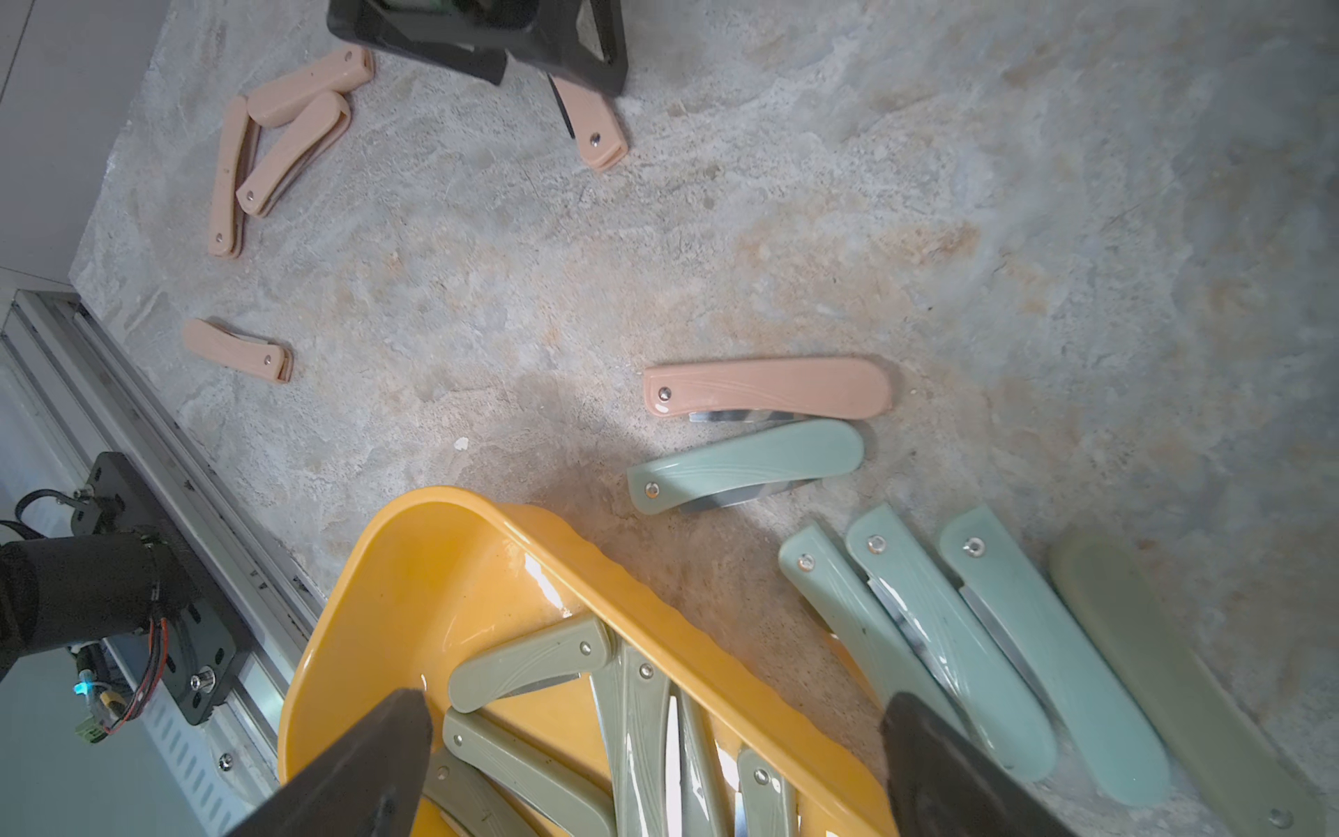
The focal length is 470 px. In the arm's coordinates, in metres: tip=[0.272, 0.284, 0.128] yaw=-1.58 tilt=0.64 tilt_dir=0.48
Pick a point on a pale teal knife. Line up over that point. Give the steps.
Pale teal knife: at (747, 464)
Going straight down, the gripper lands at: (741, 591)
Error right in the picture ≈ 0.005 m
Error up in the picture ≈ 0.050 m
Picture right, in the arm's axes = (cos(yaw), sin(yaw)) = (cos(-1.58), sin(-1.58)) = (-0.009, -1.000)
Picture up, in the arm's axes = (-sin(yaw), cos(yaw)) = (1.000, -0.009)
Move = error right · picture right + error up · picture up = 0.005 · (-0.009, -1.000) + 0.050 · (1.000, -0.009) = (0.050, -0.005) m
Target = tip + move = (0.272, 0.284) + (0.050, -0.005) = (0.322, 0.279) m
Length of the move = √(0.050² + (-0.005)²) = 0.050 m
Lined up to begin with (within 0.02 m)? 0.050 ≥ 0.02, so no
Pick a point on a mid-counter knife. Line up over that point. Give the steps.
Mid-counter knife: at (768, 388)
Going straight down, the gripper lands at: (741, 591)
Error right in the picture ≈ 0.014 m
Error up in the picture ≈ 0.079 m
Picture right, in the arm's axes = (cos(yaw), sin(yaw)) = (cos(-1.58), sin(-1.58)) = (-0.009, -1.000)
Picture up, in the arm's axes = (-sin(yaw), cos(yaw)) = (1.000, -0.009)
Move = error right · picture right + error up · picture up = 0.014 · (-0.009, -1.000) + 0.079 · (1.000, -0.009) = (0.079, -0.015) m
Target = tip + move = (0.272, 0.284) + (0.079, -0.015) = (0.351, 0.269) m
Length of the move = √(0.079² + (-0.015)²) = 0.080 m
Lined up to begin with (within 0.02 m)? 0.080 ≥ 0.02, so no
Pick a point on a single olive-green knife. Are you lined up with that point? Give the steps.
Single olive-green knife: at (1188, 689)
Going straight down, the gripper lands at: (741, 591)
Error right in the picture ≈ 0.141 m
Error up in the picture ≈ -0.017 m
Picture right, in the arm's axes = (cos(yaw), sin(yaw)) = (cos(-1.58), sin(-1.58)) = (-0.009, -1.000)
Picture up, in the arm's axes = (-sin(yaw), cos(yaw)) = (1.000, -0.009)
Move = error right · picture right + error up · picture up = 0.141 · (-0.009, -1.000) + (-0.017) · (1.000, -0.009) = (-0.018, -0.141) m
Target = tip + move = (0.272, 0.284) + (-0.018, -0.141) = (0.254, 0.143) m
Length of the move = √((-0.018)² + (-0.141)²) = 0.142 m
Lined up (within 0.02 m)? 0.142 ≥ 0.02, so no
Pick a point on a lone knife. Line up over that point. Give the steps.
Lone knife: at (236, 351)
Going straight down, the gripper lands at: (741, 591)
Error right in the picture ≈ -0.333 m
Error up in the picture ≈ 0.125 m
Picture right, in the arm's axes = (cos(yaw), sin(yaw)) = (cos(-1.58), sin(-1.58)) = (-0.009, -1.000)
Picture up, in the arm's axes = (-sin(yaw), cos(yaw)) = (1.000, -0.009)
Move = error right · picture right + error up · picture up = -0.333 · (-0.009, -1.000) + 0.125 · (1.000, -0.009) = (0.128, 0.332) m
Target = tip + move = (0.272, 0.284) + (0.128, 0.332) = (0.400, 0.616) m
Length of the move = √(0.128² + 0.332²) = 0.356 m
Lined up to begin with (within 0.02 m)? 0.356 ≥ 0.02, so no
